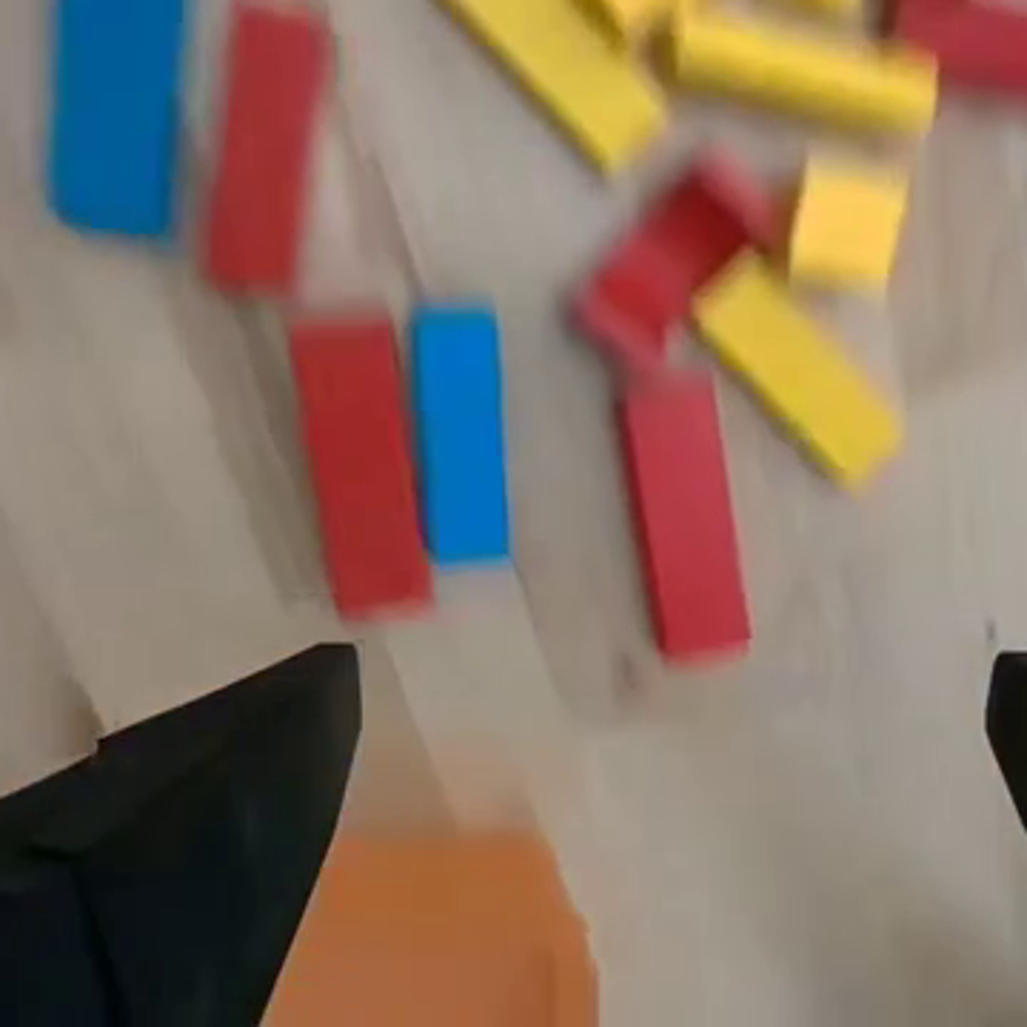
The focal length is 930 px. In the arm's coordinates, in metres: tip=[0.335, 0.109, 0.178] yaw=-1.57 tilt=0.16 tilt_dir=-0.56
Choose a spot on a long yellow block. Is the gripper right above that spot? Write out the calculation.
Long yellow block: at (857, 84)
Where the gripper would land: (576, 447)
Error right in the picture ≈ 0.077 m
Error up in the picture ≈ 0.105 m
Picture right, in the arm's axes = (cos(yaw), sin(yaw)) = (cos(-1.57), sin(-1.57)) = (0.001, -1.000)
Picture up, in the arm's axes = (-sin(yaw), cos(yaw)) = (1.000, 0.001)
Move = error right × picture right + error up × picture up = 0.077 × (0.001, -1.000) + 0.105 × (1.000, 0.001) = (0.105, -0.077) m
Goal = tip + move = (0.335, 0.109) + (0.105, -0.077) = (0.440, 0.032) m
Distance to move = √(0.105² + (-0.077)²) = 0.130 m
Lined up (within 0.02 m)? 0.130 ≥ 0.02, so no
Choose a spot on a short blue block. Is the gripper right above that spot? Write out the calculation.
Short blue block: at (457, 375)
Where the gripper would land: (576, 447)
Error right in the picture ≈ -0.036 m
Error up in the picture ≈ 0.025 m
Picture right, in the arm's axes = (cos(yaw), sin(yaw)) = (cos(-1.57), sin(-1.57)) = (0.001, -1.000)
Picture up, in the arm's axes = (-sin(yaw), cos(yaw)) = (1.000, 0.001)
Move = error right × picture right + error up × picture up = -0.036 × (0.001, -1.000) + 0.025 × (1.000, 0.001) = (0.025, 0.036) m
Goal = tip + move = (0.335, 0.109) + (0.025, 0.036) = (0.360, 0.145) m
Distance to move = √(0.025² + 0.036²) = 0.044 m
Lined up (within 0.02 m)? 0.044 ≥ 0.02, so no
